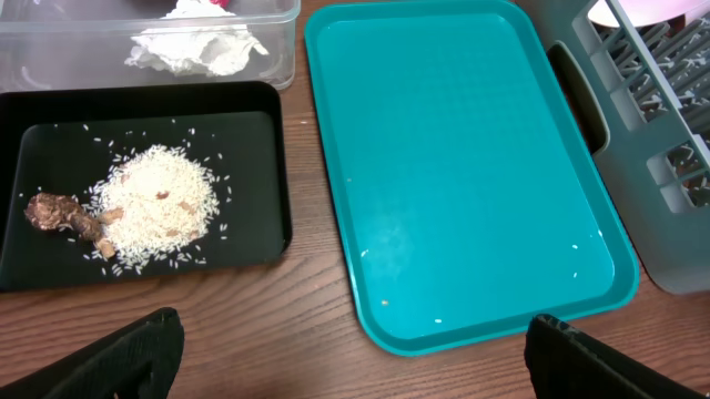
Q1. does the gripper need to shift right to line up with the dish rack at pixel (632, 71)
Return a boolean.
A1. True

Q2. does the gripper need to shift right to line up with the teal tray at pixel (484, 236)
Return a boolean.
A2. True

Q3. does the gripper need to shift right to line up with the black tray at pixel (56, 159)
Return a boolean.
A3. False

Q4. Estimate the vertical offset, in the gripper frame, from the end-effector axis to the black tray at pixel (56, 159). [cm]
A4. In the end effector's frame, the vertical correction needed to align with the black tray at pixel (56, 159) is 4.5 cm down.

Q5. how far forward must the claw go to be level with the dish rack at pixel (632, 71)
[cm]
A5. The dish rack at pixel (632, 71) is 33.3 cm ahead.

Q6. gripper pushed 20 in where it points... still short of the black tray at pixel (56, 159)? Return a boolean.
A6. False

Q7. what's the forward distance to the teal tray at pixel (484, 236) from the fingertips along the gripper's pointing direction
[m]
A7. 0.253 m in the pointing direction.

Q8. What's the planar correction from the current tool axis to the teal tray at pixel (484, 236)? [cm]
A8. In the tool frame, pointing the fingers straight at the teal tray at pixel (484, 236) calls for a shift of 13.5 cm right and 12.8 cm down.

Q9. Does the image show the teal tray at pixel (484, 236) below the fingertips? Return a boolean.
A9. False.

